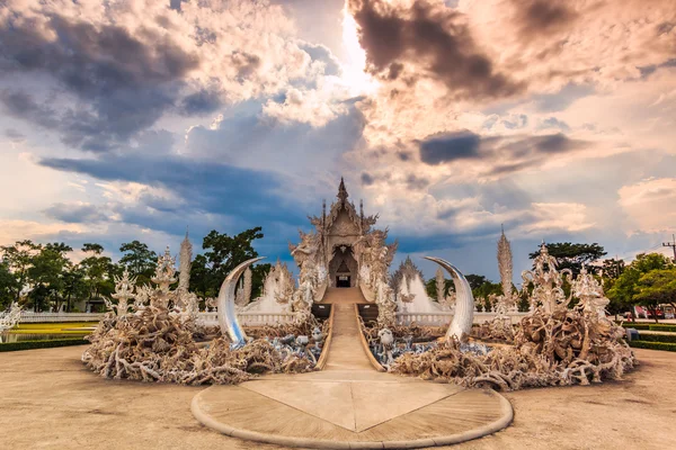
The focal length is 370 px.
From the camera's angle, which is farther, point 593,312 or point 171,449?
point 593,312

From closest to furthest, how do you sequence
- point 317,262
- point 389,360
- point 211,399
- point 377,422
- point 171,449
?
1. point 171,449
2. point 377,422
3. point 211,399
4. point 389,360
5. point 317,262

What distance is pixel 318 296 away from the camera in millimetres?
24594

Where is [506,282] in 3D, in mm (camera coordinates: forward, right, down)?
(35969, 16352, 5633)

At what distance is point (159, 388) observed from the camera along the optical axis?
7.44 metres

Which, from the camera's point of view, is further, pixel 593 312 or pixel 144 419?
pixel 593 312

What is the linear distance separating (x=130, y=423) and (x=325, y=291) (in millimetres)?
22792

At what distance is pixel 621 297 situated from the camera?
30.5m

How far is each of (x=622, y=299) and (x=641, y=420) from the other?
3158cm

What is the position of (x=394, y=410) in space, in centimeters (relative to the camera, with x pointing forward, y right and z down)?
(571, 88, 286)

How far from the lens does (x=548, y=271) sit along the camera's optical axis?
1060 cm

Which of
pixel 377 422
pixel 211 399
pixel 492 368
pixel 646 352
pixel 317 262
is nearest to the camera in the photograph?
pixel 377 422

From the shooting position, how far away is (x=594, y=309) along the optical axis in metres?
9.04

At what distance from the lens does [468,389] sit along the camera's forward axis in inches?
282

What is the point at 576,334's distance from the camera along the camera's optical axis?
8.66 meters

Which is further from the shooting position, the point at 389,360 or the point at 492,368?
the point at 389,360

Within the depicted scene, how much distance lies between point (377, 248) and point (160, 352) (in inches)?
643

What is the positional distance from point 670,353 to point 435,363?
10497 mm

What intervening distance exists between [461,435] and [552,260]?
24.7 ft

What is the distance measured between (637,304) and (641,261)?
4.85m

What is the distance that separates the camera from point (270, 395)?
6598 mm

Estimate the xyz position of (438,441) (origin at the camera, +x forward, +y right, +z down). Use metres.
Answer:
(4.47, 1.22, 2.62)

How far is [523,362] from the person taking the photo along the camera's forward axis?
8227 millimetres
